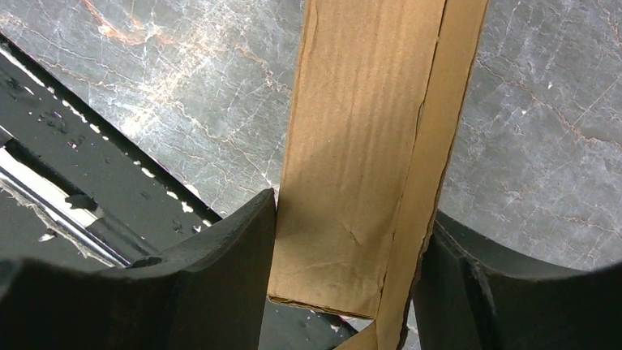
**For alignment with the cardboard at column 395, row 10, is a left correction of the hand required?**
No

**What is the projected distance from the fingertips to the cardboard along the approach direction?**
3.5 centimeters

